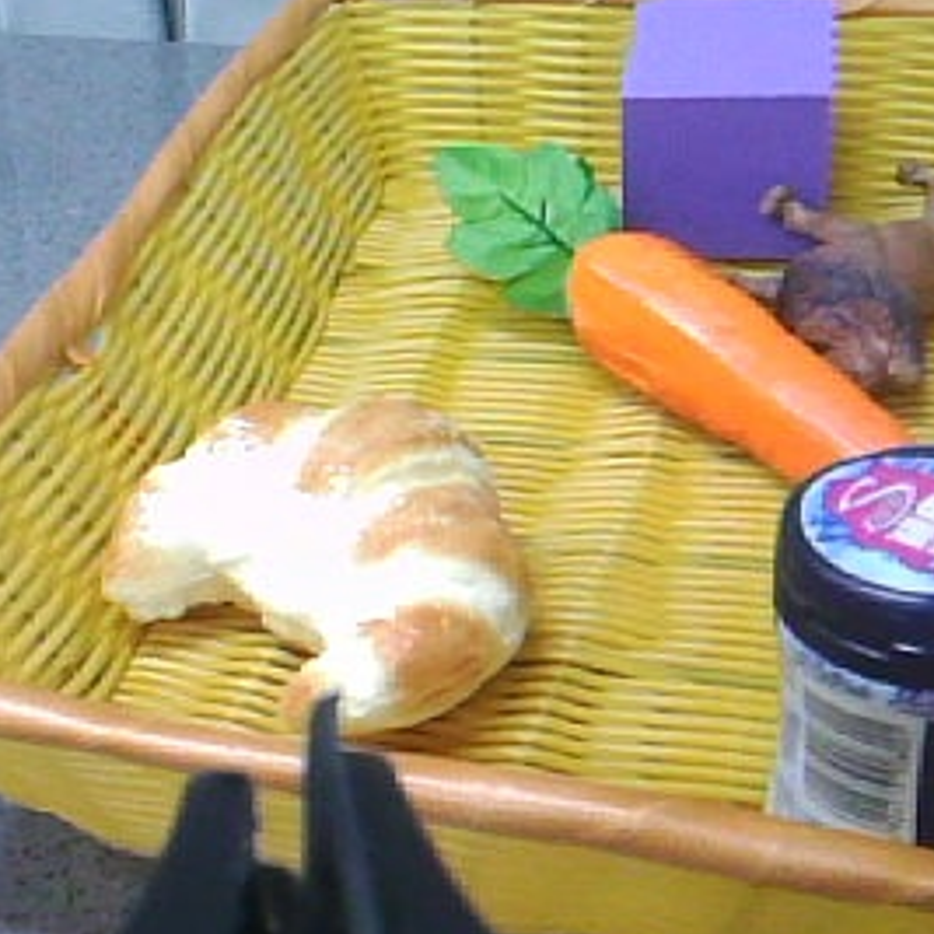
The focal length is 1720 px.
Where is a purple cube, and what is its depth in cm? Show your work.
Location: (729, 78)
Opposite edges: (624, 125), (830, 125)
Size in the image = 830 − 624 = 206 px
Real size ≈ 5.8 cm
Distance = focal length × real size ÷ size in the image = 1720 × 5.8 ÷ 206 = 48.4 cm
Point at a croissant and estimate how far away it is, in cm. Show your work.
Location: (337, 519)
Opposite edges: (190, 448), (505, 663)
Size in the image = √((505 − 190)² + (663 − 448)²) = 381 px
Real size ≈ 8.9 cm
Distance = focal length × real size ÷ size in the image = 1720 × 8.9 ÷ 381 = 40.2 cm
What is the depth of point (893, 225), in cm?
49.7
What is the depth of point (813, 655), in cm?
29.8
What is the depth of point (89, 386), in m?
0.43
